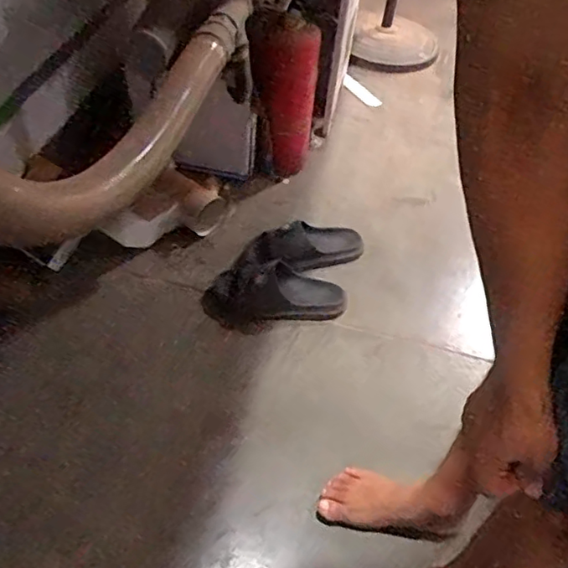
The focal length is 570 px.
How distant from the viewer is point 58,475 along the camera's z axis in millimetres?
866

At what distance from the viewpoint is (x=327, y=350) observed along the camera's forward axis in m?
1.17

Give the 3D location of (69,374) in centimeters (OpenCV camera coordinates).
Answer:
(-37.8, 16.0, 100.1)

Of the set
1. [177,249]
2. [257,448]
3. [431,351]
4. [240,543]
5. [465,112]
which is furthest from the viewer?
[177,249]

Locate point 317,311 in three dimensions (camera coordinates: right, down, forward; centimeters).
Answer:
(7.1, 5.8, 121.7)

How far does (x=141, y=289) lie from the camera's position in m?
1.21

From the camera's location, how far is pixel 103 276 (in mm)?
1181

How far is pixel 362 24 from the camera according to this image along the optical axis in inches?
70.40

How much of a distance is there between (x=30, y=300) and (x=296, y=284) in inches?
20.77

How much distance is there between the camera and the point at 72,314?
105.9 centimetres

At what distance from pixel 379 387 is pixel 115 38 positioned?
766 mm

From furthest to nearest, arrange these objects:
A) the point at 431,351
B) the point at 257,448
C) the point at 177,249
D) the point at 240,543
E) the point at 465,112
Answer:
1. the point at 177,249
2. the point at 431,351
3. the point at 257,448
4. the point at 240,543
5. the point at 465,112

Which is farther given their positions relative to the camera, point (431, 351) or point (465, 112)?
point (431, 351)

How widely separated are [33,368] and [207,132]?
61.3 centimetres

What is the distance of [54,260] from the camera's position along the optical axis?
3.539 feet

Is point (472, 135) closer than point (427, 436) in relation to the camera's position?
Yes

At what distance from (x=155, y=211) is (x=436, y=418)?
727 mm

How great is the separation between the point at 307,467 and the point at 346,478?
89 mm

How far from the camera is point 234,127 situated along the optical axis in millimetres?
1310

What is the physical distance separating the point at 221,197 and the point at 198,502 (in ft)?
2.27

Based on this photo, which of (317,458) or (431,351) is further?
(431,351)

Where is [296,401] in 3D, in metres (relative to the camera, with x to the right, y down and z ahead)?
(0.023, 0.225, 1.091)

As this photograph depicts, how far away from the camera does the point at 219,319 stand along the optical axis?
1154mm
